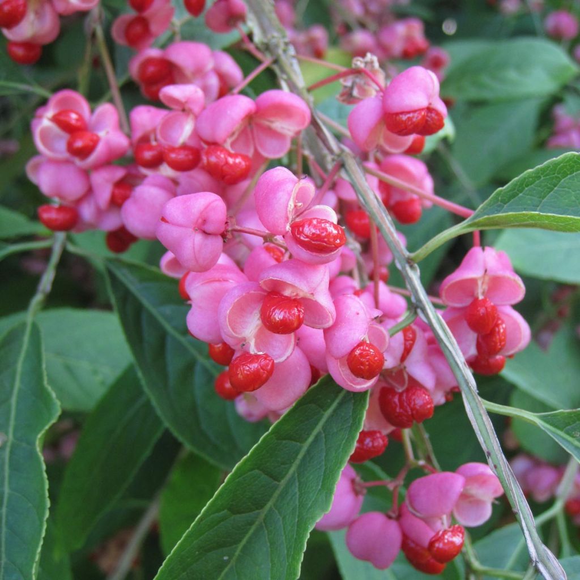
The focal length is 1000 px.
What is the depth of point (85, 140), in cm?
14.9
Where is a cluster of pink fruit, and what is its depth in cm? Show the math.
Location: (413, 516)
Opposite edges: (318, 529), (502, 492)
Size in the image = sqrt((502 - 318)^2 + (529 - 492)^2) = 188 px
True size: about 2.6 cm
Distance from the camera = focal length * true size / size in the image = 1000 * 2.6 / 188 = 13.8 cm
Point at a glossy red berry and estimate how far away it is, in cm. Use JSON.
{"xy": [405, 405], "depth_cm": 13.2}
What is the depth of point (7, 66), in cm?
17.8
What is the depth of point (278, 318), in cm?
11.9
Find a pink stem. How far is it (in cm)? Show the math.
Location: (421, 193)
Opposite edges: (364, 167), (471, 215)
Size in the image = sqrt((471 - 364)^2 + (215 - 167)^2) = 117 px
True size: about 1.6 cm
Distance from the camera = focal length * true size / size in the image = 1000 * 1.6 / 117 = 13.7 cm
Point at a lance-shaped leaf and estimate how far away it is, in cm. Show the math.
Location: (176, 365)
Opposite edges: (114, 260), (232, 465)
Size in the image = sqrt((232 - 114)^2 + (465 - 260)^2) = 237 px
True size: about 4.1 cm
Distance from the camera = focal length * true size / size in the image = 1000 * 4.1 / 237 = 17.3 cm
